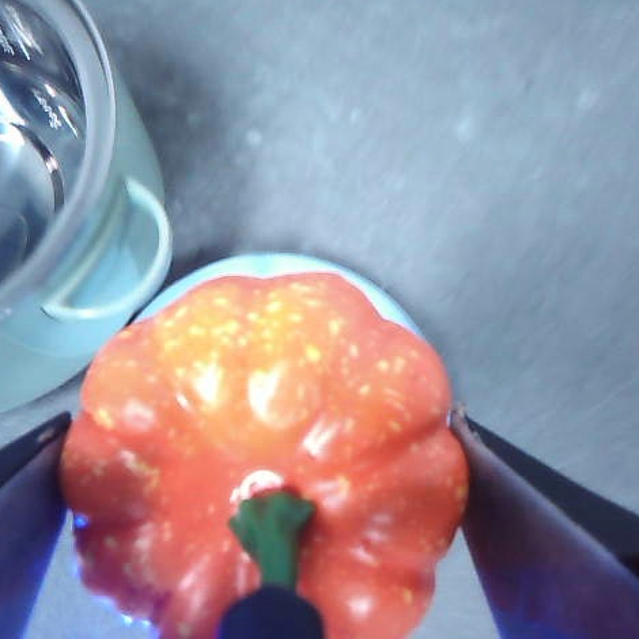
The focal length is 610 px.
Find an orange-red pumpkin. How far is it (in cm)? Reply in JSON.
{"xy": [267, 420], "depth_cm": 10.2}
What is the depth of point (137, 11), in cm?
45.3
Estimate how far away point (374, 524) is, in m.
0.102
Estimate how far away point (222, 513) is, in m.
0.104
